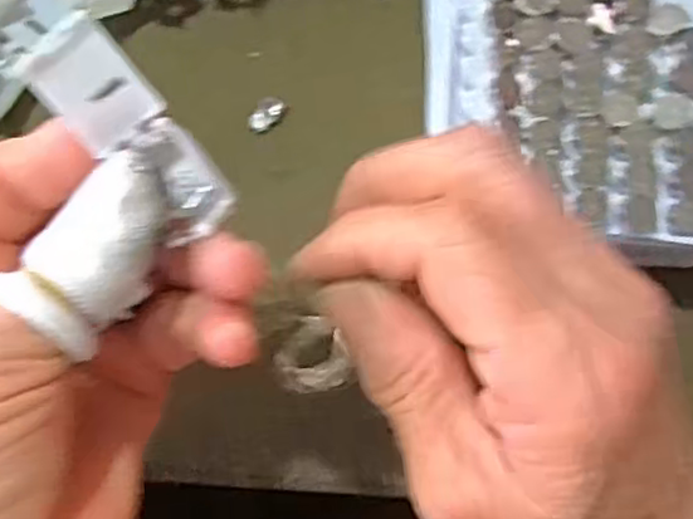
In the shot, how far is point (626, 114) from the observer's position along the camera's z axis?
27.7 centimetres

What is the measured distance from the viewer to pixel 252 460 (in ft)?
0.90

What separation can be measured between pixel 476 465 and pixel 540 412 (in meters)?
0.02

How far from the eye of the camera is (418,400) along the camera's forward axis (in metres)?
0.19

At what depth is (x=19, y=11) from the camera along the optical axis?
0.27m

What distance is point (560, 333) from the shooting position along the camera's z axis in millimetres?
165

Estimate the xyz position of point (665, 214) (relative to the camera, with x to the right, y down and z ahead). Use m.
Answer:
(0.099, -0.014, 0.277)

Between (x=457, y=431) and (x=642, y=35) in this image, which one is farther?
(x=642, y=35)

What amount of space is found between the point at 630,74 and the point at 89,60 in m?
0.18

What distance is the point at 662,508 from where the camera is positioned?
18.1 centimetres

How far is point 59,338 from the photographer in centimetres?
16.1

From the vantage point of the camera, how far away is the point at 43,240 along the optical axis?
170 mm

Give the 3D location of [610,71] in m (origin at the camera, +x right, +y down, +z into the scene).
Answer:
(0.082, -0.060, 0.279)

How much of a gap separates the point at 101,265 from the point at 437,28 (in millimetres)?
165

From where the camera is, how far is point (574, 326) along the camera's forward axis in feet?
0.54

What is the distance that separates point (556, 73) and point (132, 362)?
6.53 inches

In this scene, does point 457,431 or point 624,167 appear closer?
point 457,431

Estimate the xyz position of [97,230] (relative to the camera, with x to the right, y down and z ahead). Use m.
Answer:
(-0.054, -0.006, 0.168)

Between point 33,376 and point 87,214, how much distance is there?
0.04 metres

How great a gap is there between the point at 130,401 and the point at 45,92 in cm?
8.2
